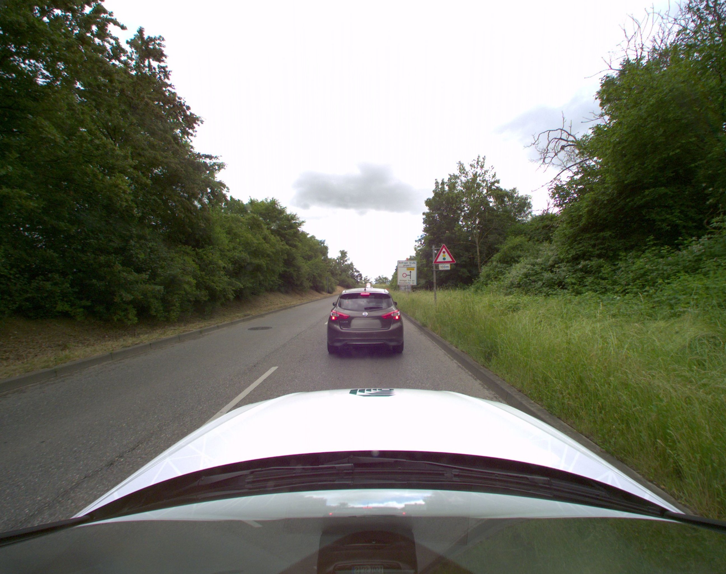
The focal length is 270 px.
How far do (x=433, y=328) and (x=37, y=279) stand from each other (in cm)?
1076

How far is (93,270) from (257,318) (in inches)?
243

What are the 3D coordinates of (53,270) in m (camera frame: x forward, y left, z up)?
(7.22, 8.36, 0.38)

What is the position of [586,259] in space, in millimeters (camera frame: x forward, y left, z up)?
(12677, -10192, 1211)

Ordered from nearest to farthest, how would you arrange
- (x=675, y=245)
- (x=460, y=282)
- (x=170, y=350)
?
(x=170, y=350), (x=675, y=245), (x=460, y=282)

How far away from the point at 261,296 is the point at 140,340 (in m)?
14.1

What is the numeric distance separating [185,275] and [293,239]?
1633 centimetres

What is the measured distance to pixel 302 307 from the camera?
64.1 ft

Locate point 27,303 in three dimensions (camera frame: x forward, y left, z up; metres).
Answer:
(6.35, 7.96, -0.43)

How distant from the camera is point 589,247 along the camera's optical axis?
12.3 metres

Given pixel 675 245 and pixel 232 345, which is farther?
pixel 675 245

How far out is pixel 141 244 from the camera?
8992 millimetres

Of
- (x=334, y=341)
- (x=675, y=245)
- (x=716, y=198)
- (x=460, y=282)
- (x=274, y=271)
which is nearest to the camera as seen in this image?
(x=334, y=341)

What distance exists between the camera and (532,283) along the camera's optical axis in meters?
14.3

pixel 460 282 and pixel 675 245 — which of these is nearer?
pixel 675 245

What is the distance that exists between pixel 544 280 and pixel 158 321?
16.7 metres

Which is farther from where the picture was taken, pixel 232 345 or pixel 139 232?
pixel 139 232

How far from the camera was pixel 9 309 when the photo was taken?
624 centimetres

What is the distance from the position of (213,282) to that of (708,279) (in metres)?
15.8

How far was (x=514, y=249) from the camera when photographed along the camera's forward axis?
22.5 metres

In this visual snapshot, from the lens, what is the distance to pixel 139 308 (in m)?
9.15

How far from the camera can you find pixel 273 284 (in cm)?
2339

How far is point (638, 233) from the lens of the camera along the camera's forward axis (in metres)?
11.7
